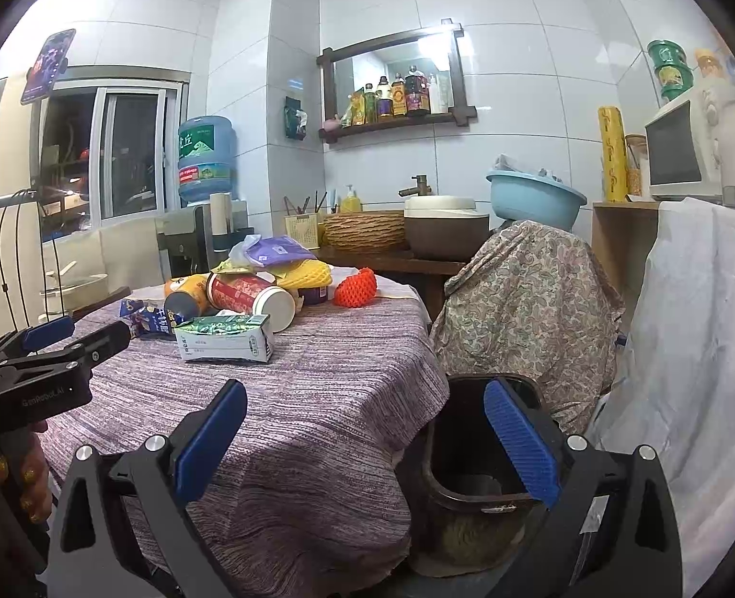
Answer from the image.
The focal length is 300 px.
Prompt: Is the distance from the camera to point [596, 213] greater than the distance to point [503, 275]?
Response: yes

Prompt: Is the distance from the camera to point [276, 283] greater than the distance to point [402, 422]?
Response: yes

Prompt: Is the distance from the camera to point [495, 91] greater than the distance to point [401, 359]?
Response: yes

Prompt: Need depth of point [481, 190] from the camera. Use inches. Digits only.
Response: 44.1

